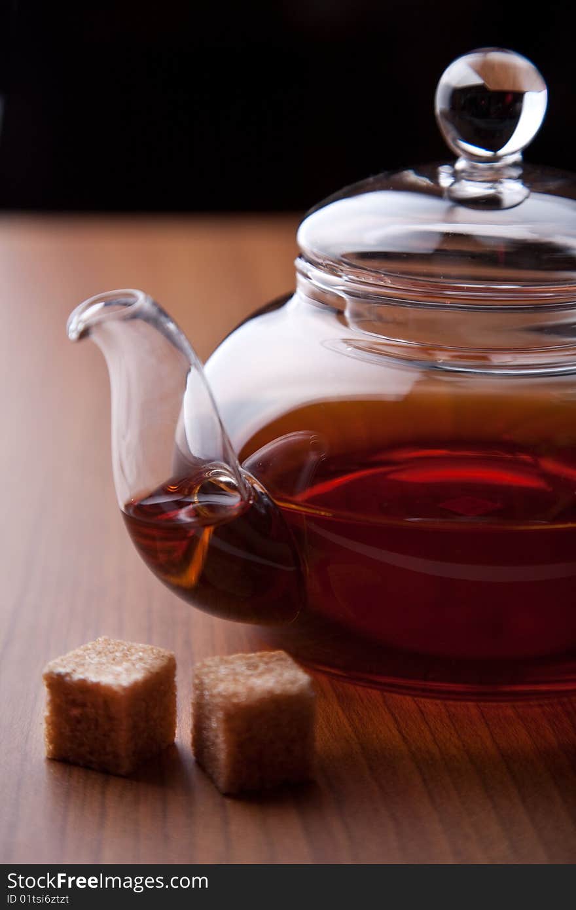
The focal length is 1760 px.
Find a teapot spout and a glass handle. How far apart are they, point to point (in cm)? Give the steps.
Teapot spout: pixel (184, 471), depth ≈ 27.6 cm
Glass handle: pixel (489, 126), depth ≈ 28.9 cm
Gap in the image plane ≈ 7.5 cm
Depth gap = 28.9 - 27.6 = 1.3 cm
Straight-line distance = √(gap in the image plane² + depth gap²) = √(7.5² + 1.3²) = 7.6 cm
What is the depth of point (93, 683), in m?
0.260
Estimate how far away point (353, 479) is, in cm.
28.0
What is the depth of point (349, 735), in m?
0.271
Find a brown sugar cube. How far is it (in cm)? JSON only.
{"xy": [252, 720], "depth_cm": 25.4}
